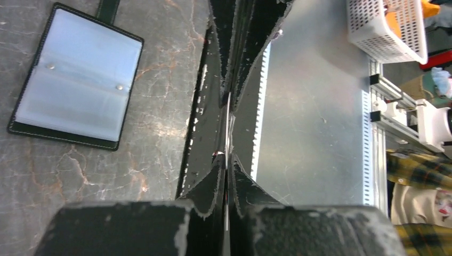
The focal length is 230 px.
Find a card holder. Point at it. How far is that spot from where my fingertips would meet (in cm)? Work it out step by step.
Where the fingertips would meet: at (226, 157), depth ≈ 14.9 cm
Card holder: at (71, 109), depth ≈ 25.3 cm
Forward = object depth - fingertip depth = 25.3 - 14.9 = 10.4 cm
Right of the fingertips ≈ -17.4 cm
Down from the fingertips ≈ -4.0 cm
Distance = sqrt(forward^2 + right^2 + down^2) = sqrt(10.4^2 + (-17.4)^2 + (-4.0)^2) = 20.7 cm
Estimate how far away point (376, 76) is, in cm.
65.3
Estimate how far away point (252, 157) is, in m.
0.393
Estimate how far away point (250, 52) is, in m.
0.112
